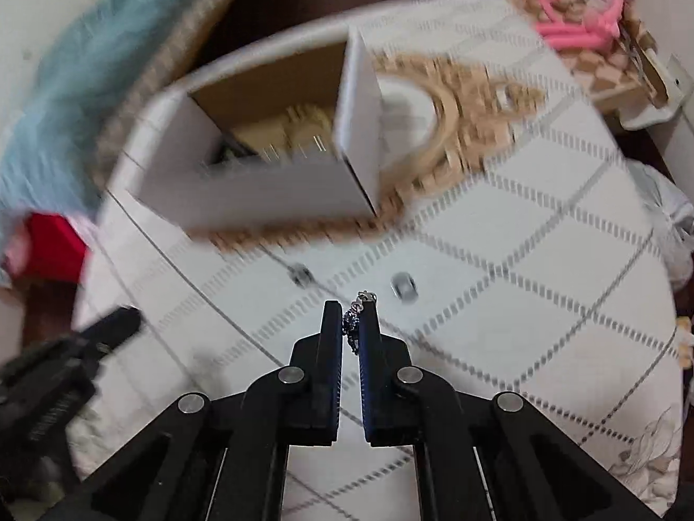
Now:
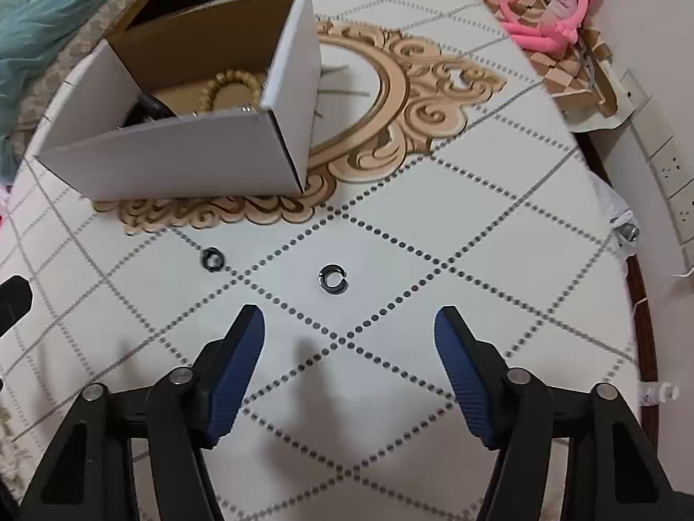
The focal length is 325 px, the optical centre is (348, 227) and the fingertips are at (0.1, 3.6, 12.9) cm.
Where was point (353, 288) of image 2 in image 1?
[421, 293]
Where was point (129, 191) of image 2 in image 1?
[221, 221]
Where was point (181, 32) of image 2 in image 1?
[251, 79]
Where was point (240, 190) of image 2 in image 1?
[320, 217]
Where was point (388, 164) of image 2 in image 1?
[447, 183]
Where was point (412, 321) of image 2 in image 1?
[473, 322]
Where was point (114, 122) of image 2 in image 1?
[198, 159]
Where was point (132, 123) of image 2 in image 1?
[217, 162]
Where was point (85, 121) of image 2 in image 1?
[173, 162]
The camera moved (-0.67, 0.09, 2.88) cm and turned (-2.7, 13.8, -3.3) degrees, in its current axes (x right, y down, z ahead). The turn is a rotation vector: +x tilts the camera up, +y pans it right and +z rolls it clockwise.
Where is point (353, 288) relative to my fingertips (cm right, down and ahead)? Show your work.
Same point in image 1: (421, 293)
Lens distortion: too large to triangulate
Depth ≈ 15.9 cm
Right of the camera = (x - centre x) × depth / focal length = (353 - 348) × 15.9 / 325 = 0.2 cm
Down from the camera = (y - centre y) × depth / focal length = (288 - 227) × 15.9 / 325 = 3.0 cm
From the fingertips = (right, down, depth) - fingertips = (0.2, 3.0, 15.9) - (0.1, 3.6, 12.9) = (0.1, -0.6, 3.0) cm
If I closed now, would that point be between the fingertips? no
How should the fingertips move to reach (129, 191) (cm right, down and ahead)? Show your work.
Same point in image 1: (221, 221)
Lens distortion: too large to triangulate
Depth ≈ 17.9 cm
Right of the camera ≈ -14.6 cm
Down from the camera ≈ -2.4 cm
From the fingertips = (right, down, depth) - fingertips = (-14.6, -2.4, 17.9) - (0.1, 3.6, 12.9) = (-14.7, -6.0, 5.0) cm
If I closed now, would that point be between the fingertips? no
